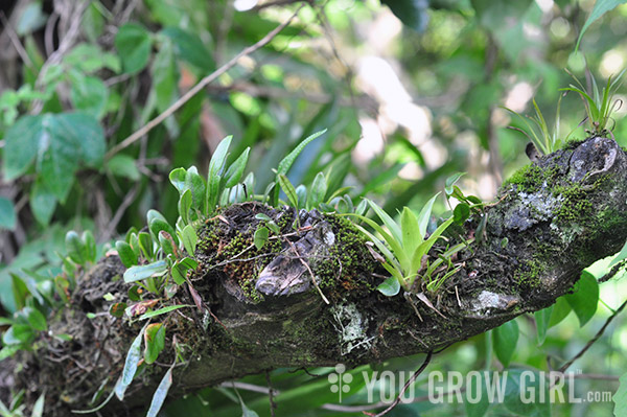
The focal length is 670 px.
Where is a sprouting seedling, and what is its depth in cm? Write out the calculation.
Location: (598, 100)
Edge pixels: (588, 70), (605, 135)
Size in pixels = sqrt((605 - 588)**2 + (135 - 70)**2) = 67 px
Actual size ~ 3.9 cm
Depth = focal length * actual size / size in pixels = 670 * 3.9 / 67 = 39.0 cm
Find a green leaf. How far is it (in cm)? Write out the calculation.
Location: (215, 172)
Edge pixels: (207, 213), (227, 136)
Size in pixels = sqrt((227 - 207)**2 + (213 - 136)**2) = 80 px
Actual size ~ 5.0 cm
Depth = focal length * actual size / size in pixels = 670 * 5.0 / 80 = 41.9 cm
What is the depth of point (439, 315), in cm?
38.7
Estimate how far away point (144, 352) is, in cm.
42.6
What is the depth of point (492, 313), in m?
0.384
